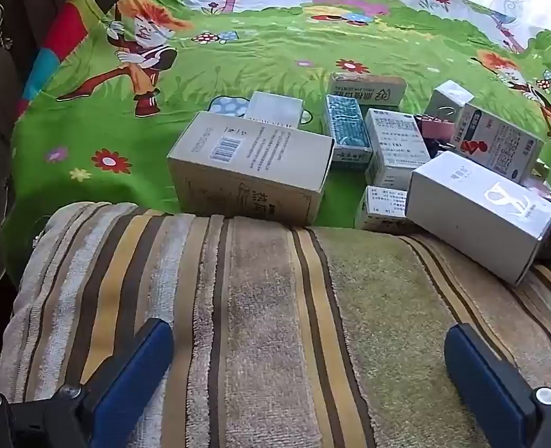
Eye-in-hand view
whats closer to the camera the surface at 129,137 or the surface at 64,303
The surface at 64,303
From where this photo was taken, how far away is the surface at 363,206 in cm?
20.9cm
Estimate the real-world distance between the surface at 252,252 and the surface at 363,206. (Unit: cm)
9.3cm
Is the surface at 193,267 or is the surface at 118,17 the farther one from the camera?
The surface at 118,17
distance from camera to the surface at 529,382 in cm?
8.7cm
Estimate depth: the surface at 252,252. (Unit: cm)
15.1cm
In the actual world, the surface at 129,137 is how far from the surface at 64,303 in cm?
19.1cm
